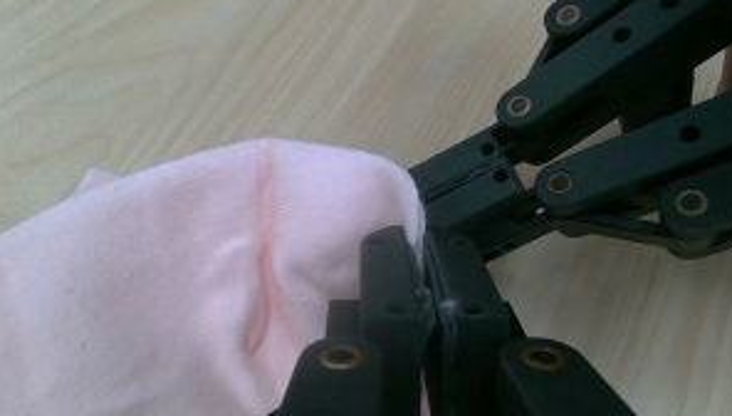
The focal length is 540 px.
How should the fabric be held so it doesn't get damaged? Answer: Gently, by the edge, without tugging.
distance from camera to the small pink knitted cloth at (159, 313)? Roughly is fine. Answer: Roughly 0.09 m
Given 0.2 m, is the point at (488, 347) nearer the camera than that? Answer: Yes
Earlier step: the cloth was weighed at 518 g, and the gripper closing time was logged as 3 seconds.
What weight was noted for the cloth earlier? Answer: The cloth was weighed at 518 g.
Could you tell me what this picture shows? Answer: Two black jointed grippers meet at the edge of a piece of pale pink fabric lying on a light wood-grain surface.
